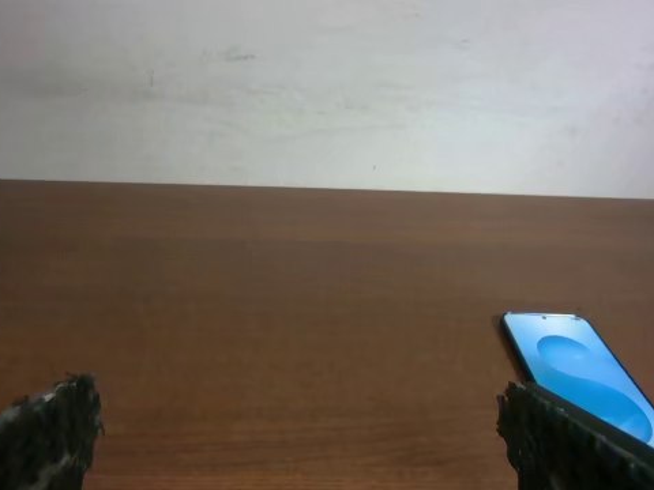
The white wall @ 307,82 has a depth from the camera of 55.9 centimeters.
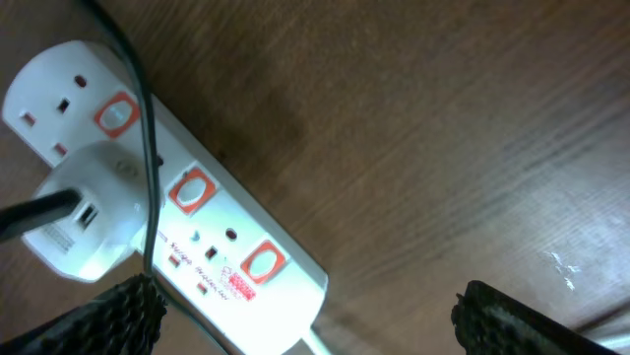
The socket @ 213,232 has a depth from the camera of 17.5 centimeters.
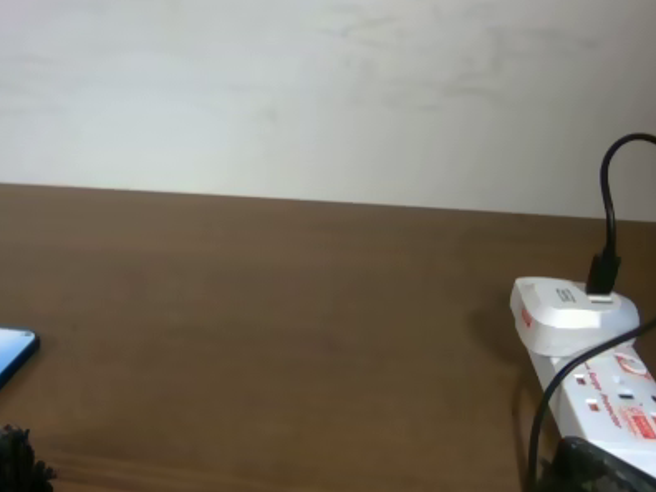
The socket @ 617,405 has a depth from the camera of 31.9 centimeters.
